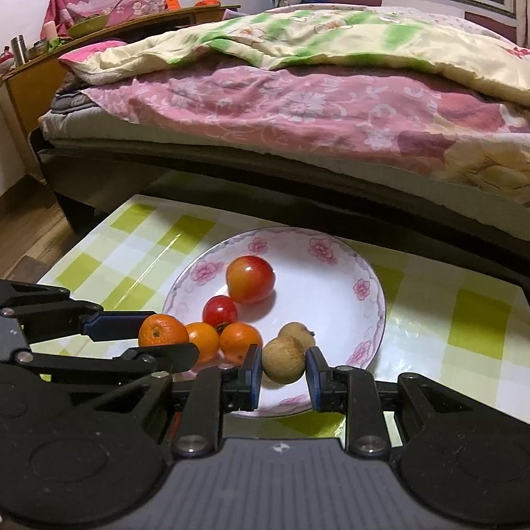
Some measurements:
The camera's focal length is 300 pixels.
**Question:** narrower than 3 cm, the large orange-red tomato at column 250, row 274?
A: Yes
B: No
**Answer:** B

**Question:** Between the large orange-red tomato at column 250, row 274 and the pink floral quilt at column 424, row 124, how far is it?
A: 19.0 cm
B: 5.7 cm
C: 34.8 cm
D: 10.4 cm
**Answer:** A

